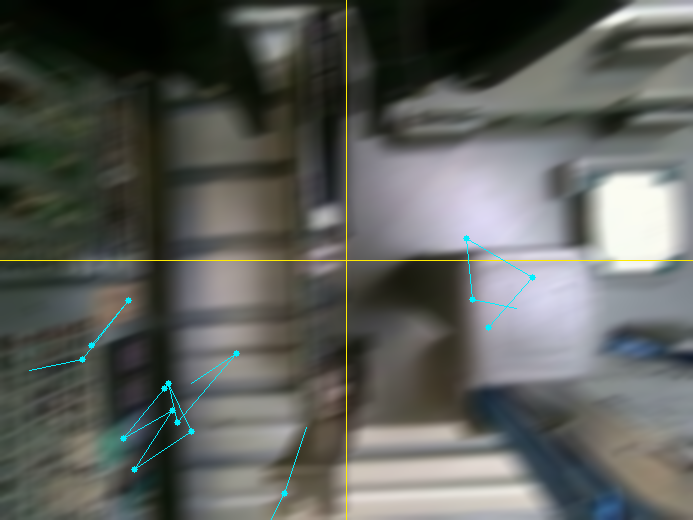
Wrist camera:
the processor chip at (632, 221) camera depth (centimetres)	21.0
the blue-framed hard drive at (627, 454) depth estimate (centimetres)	11.6
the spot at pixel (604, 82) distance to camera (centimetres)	22.5
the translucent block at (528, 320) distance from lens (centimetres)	8.8
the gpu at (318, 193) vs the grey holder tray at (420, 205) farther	grey holder tray
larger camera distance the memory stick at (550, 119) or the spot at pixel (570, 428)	memory stick at (550, 119)
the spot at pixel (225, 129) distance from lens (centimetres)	23.4
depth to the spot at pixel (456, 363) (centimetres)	9.7
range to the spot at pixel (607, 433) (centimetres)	12.8
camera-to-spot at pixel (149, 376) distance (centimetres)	21.3
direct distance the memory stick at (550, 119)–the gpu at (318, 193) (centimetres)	13.8
